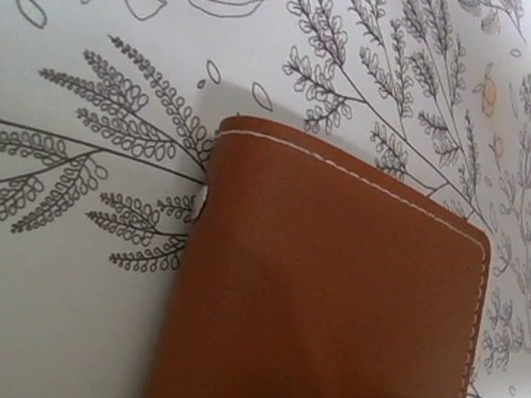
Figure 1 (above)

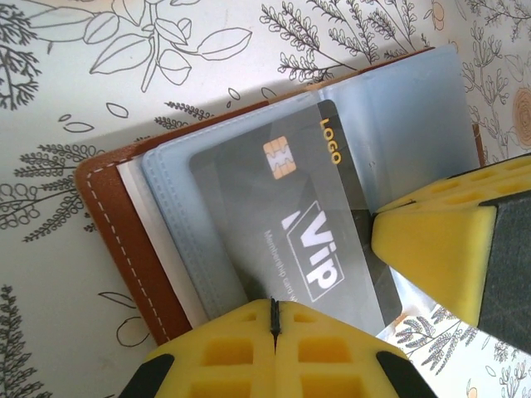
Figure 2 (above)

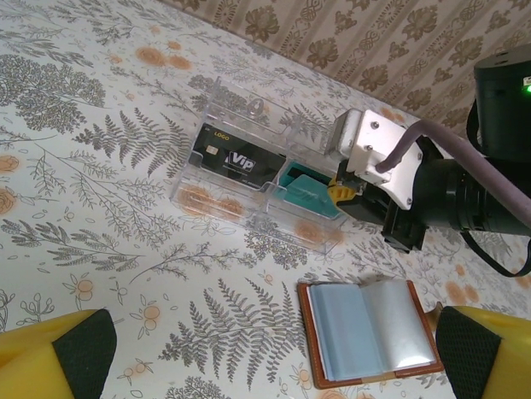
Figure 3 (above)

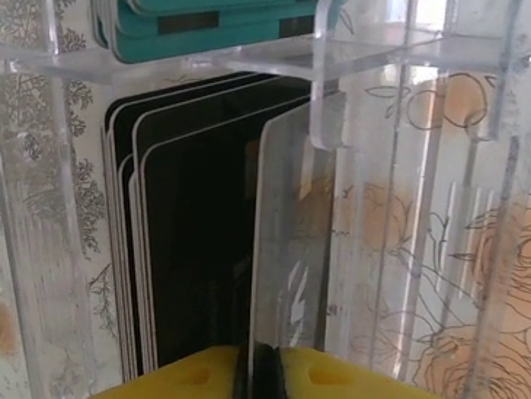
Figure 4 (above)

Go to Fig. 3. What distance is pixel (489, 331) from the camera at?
Around 7.2 cm
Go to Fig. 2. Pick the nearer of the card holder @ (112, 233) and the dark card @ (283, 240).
The card holder
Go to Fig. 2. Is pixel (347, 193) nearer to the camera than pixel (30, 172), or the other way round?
Pixel (30, 172)
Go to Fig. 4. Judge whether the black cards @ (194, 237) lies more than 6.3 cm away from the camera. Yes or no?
Yes
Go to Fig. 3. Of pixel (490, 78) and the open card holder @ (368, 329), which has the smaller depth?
Pixel (490, 78)
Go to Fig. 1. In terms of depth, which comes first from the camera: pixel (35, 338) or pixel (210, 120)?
Pixel (35, 338)
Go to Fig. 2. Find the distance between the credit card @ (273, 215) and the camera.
Around 9.5 cm
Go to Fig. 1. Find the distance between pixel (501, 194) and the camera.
Around 20.5 cm
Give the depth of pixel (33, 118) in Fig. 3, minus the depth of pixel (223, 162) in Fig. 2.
24.5 cm
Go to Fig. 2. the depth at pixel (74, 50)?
Around 7.8 cm
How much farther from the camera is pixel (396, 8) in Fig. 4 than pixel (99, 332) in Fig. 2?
5.0 cm
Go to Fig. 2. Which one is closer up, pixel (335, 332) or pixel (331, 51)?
Pixel (335, 332)
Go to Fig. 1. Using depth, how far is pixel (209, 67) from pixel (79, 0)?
Around 2.7 cm
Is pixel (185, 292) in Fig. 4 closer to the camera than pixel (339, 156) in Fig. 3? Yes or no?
Yes
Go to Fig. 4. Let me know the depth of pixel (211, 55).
Around 8.9 cm
